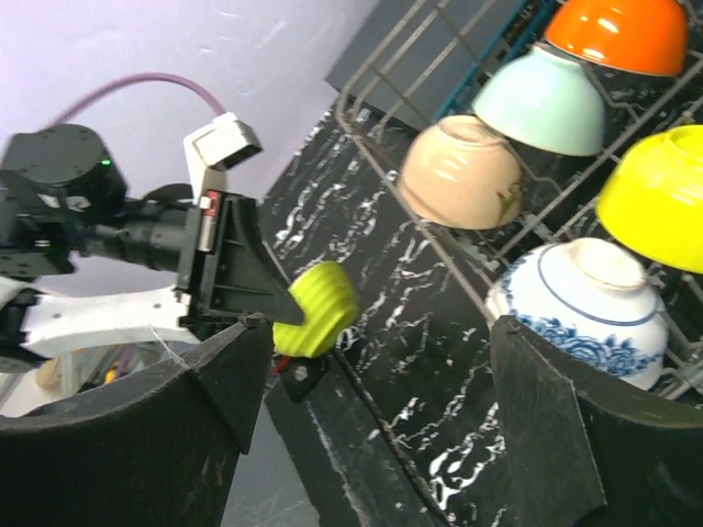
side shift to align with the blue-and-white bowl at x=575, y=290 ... 108 mm to the right.
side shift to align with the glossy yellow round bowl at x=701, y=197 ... 169 mm to the right.
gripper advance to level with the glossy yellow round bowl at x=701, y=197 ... 107 mm.
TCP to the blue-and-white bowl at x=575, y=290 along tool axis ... 82 mm.
